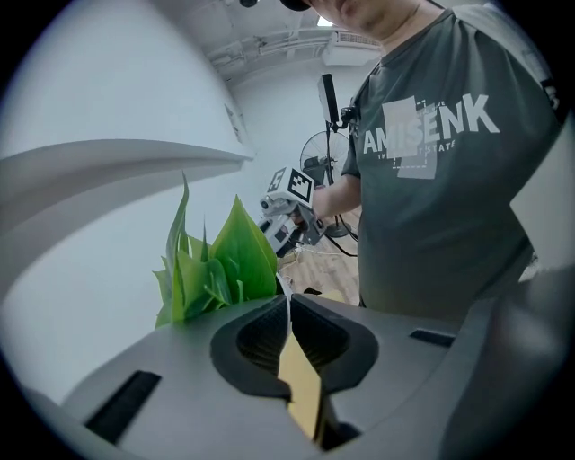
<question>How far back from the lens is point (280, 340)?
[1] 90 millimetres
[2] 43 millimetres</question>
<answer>1</answer>
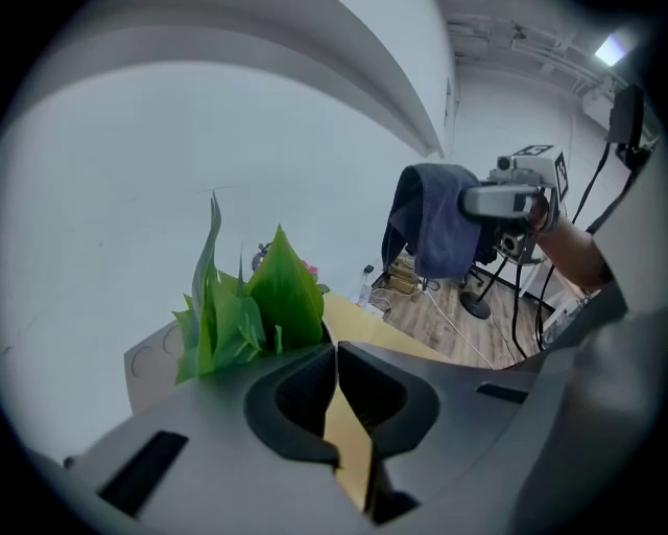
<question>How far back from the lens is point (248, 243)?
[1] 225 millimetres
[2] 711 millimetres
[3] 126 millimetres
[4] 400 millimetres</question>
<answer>4</answer>
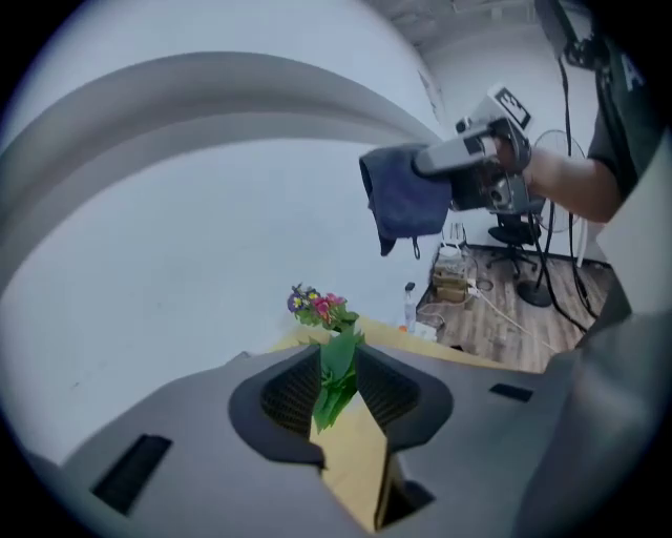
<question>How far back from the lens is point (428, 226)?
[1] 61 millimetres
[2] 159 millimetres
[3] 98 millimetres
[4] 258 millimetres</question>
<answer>2</answer>
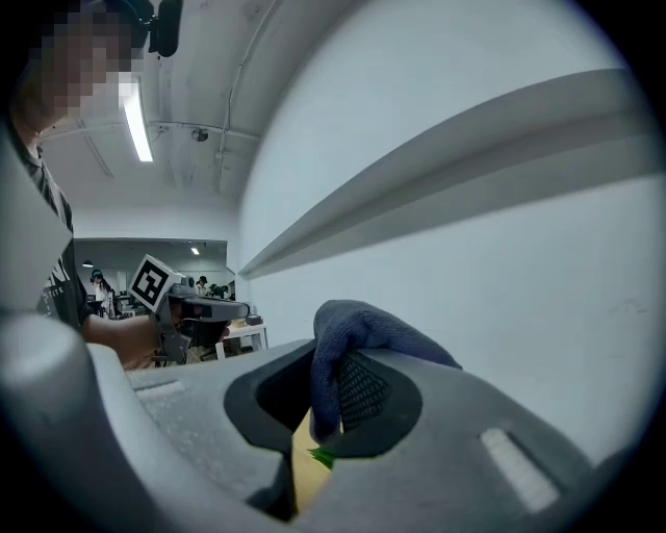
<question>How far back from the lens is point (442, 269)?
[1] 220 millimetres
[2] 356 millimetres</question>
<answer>2</answer>
